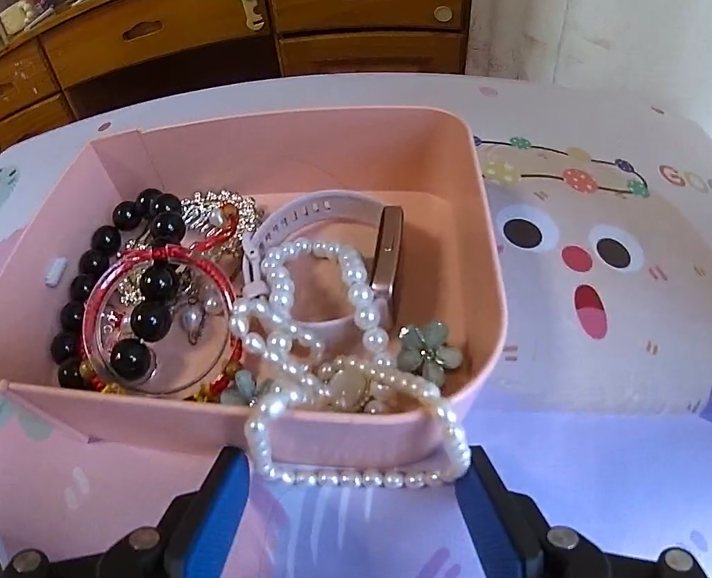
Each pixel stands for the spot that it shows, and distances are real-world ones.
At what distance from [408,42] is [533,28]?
358mm

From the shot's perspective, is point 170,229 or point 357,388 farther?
point 170,229

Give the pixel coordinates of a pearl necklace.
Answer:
(350, 480)

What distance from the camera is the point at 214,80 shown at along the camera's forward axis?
72.7 cm

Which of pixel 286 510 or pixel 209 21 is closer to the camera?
pixel 286 510

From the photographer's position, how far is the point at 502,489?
8.3cm

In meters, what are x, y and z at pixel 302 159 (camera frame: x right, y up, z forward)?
(-0.023, 0.057, 0.180)

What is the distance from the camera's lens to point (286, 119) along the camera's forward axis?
16.4cm

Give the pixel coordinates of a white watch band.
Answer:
(309, 213)

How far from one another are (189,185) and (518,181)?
0.527 feet

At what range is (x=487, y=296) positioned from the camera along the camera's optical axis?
0.371 ft

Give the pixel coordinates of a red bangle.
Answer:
(95, 310)

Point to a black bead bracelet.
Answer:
[100,255]

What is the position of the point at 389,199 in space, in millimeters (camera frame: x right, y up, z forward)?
(15, 41, 188)

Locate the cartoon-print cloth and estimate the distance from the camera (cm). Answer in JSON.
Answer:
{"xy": [628, 456], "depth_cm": 11.4}

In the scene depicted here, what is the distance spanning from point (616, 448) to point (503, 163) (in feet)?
0.490

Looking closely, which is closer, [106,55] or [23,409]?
[23,409]

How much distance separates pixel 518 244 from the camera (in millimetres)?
171

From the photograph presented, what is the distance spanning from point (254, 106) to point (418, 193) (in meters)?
0.144

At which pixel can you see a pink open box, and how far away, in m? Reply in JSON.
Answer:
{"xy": [493, 283], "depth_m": 0.107}

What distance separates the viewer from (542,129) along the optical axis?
0.228 meters

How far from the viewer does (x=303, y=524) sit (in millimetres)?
111

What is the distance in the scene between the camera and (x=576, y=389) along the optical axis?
13.1 centimetres
